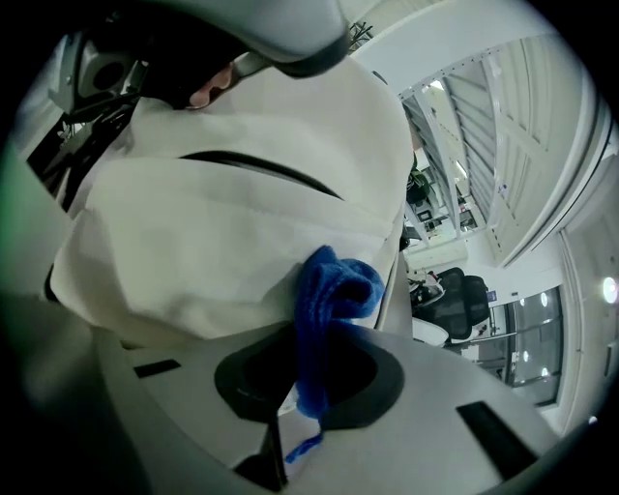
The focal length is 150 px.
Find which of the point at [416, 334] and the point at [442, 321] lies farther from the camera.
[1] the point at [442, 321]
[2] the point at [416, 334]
[1] the point at [442, 321]
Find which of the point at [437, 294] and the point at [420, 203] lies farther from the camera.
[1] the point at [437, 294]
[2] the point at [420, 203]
[2] the point at [420, 203]
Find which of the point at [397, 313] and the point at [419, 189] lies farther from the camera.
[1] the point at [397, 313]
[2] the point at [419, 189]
[2] the point at [419, 189]
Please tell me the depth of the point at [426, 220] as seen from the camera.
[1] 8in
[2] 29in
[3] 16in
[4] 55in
[4] 55in
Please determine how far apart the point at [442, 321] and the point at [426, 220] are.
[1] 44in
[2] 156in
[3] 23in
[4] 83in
[1] 44in
